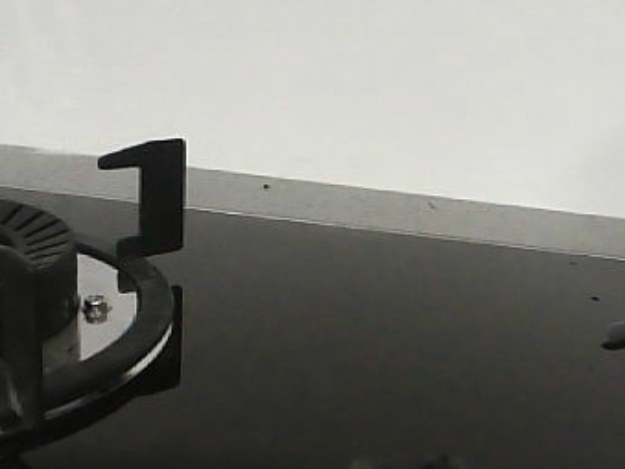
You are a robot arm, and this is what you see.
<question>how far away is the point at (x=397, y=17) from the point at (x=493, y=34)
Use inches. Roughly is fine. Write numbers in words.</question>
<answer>two inches</answer>
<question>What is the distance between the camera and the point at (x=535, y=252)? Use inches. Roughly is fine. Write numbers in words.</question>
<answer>nineteen inches</answer>
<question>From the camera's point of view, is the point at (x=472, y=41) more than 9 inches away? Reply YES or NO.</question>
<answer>YES</answer>
